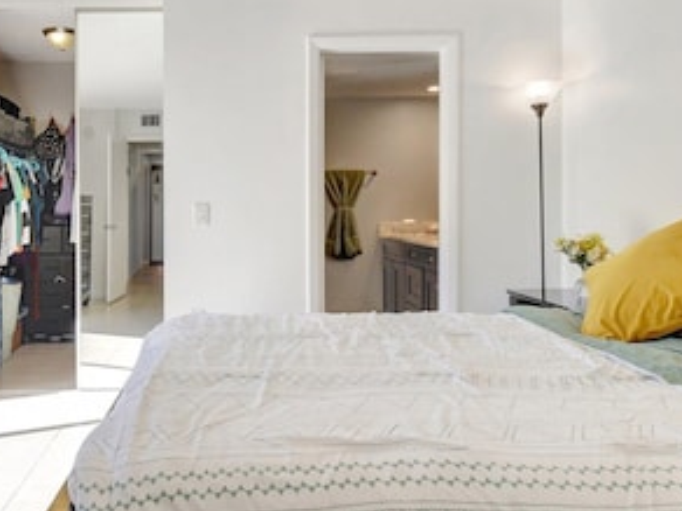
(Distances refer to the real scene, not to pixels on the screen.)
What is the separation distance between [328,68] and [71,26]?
1804 mm

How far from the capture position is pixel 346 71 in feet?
17.0

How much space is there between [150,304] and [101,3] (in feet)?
12.1

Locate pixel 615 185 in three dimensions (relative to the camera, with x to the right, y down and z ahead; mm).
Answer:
(1288, -349, 3720)

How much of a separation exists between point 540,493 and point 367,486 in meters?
0.28

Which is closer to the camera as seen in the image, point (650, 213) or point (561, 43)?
point (650, 213)

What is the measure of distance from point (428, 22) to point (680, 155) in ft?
4.95

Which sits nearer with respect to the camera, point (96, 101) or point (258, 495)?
point (258, 495)

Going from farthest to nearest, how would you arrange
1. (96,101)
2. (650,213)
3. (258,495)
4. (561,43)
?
(96,101)
(561,43)
(650,213)
(258,495)

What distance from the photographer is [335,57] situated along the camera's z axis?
449 centimetres

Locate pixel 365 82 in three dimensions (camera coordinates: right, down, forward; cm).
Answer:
(17, -137, 572)

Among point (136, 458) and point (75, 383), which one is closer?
point (136, 458)

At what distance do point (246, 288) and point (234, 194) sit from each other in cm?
53

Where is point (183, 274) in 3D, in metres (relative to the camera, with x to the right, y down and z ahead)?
(-0.89, 0.10, 3.95)

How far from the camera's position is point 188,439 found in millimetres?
1284

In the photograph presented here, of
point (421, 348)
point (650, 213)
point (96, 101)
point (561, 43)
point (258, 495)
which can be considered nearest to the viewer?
point (258, 495)

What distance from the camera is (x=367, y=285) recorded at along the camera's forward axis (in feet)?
21.1

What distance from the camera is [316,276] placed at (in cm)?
405

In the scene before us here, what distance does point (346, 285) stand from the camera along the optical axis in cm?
643

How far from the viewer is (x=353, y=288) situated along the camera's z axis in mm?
6433

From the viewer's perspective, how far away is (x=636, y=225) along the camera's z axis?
3.55m

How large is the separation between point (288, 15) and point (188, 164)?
100cm

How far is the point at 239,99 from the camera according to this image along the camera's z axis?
3913mm
